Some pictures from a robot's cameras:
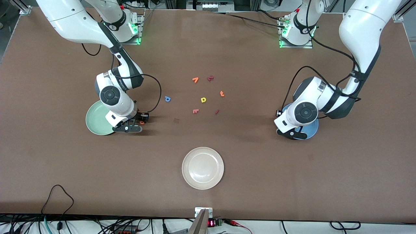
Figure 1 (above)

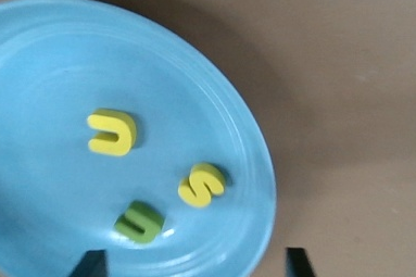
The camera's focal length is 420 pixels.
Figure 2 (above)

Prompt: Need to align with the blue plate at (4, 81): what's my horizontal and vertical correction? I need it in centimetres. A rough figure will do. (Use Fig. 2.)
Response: 11 centimetres left and 7 centimetres up

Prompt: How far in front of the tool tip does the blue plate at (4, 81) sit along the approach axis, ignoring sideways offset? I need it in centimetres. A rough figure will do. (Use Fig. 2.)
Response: approximately 6 centimetres

